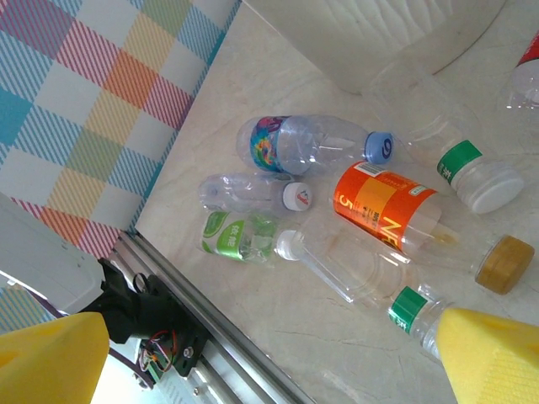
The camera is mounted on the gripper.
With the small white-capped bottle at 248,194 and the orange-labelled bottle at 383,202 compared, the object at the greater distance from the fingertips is the small white-capped bottle.
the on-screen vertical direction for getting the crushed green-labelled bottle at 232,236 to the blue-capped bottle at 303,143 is up
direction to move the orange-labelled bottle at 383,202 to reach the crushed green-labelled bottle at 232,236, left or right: left
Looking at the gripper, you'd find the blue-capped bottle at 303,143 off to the right in this shot.
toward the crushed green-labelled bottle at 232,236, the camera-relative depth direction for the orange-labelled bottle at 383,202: farther
